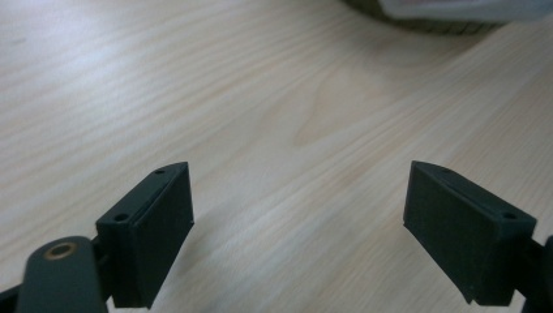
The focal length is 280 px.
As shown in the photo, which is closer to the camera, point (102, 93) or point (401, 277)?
point (401, 277)

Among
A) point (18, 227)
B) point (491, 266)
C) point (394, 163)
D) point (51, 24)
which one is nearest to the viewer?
point (491, 266)

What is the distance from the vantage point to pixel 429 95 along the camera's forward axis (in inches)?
6.68

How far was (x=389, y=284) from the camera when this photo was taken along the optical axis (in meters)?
0.112

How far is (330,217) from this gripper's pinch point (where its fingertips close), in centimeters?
2.7

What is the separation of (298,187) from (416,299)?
6.5 cm

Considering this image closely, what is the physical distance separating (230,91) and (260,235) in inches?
3.23

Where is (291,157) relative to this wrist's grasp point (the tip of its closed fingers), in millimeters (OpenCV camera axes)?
(-2, -7, 26)

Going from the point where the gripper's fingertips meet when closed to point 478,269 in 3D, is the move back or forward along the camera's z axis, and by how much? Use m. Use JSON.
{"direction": "back", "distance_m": 0.048}

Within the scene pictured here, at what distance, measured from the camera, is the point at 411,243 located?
122 millimetres

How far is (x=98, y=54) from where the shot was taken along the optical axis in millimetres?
165

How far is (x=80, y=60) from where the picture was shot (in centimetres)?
16.1

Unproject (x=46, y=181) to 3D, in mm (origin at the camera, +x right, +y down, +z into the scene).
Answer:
(-100, 11, 122)

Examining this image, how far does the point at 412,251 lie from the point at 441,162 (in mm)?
53

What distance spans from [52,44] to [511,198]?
0.862 ft

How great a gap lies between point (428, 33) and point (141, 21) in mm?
199

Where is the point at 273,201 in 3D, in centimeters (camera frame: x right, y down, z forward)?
(-0.1, 2.0, 12.7)

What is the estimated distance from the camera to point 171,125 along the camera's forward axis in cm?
14.3

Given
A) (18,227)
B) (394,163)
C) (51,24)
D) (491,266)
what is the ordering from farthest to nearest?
(51,24) > (394,163) > (18,227) > (491,266)

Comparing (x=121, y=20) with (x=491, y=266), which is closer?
(x=491, y=266)

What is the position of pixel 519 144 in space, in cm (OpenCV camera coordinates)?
(13.5, -0.7, 15.6)

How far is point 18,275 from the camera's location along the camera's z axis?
0.313 ft

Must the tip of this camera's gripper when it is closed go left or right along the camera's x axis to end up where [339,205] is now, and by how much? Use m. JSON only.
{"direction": "right", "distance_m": 0.019}

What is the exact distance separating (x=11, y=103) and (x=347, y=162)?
171mm

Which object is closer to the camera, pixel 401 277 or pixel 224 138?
pixel 401 277

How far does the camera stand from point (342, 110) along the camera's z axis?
6.21 inches

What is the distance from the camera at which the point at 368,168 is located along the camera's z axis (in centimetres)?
13.9
